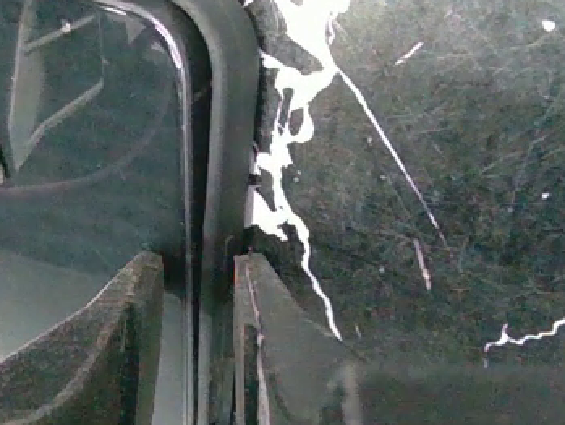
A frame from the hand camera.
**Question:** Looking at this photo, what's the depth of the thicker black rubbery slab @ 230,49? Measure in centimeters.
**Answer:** 12.4 cm.

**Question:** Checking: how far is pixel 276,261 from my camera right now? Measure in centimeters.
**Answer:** Depth: 15.0 cm.

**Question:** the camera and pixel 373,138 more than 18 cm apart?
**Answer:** no

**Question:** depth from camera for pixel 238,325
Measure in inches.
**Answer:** The camera is 5.5 in from pixel 238,325.

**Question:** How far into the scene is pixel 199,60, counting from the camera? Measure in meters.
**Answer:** The depth is 0.123 m.

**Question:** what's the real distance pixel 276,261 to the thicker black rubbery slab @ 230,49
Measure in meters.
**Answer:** 0.048 m or so.

